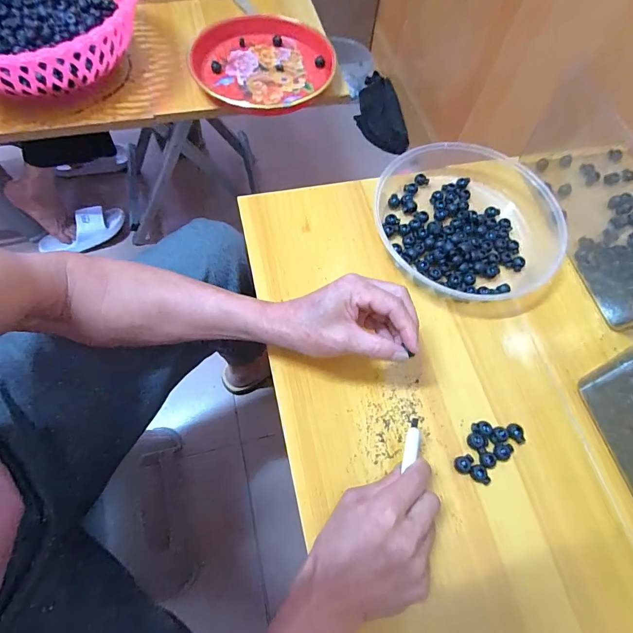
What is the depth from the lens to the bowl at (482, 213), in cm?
48.3
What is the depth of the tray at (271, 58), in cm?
59.3
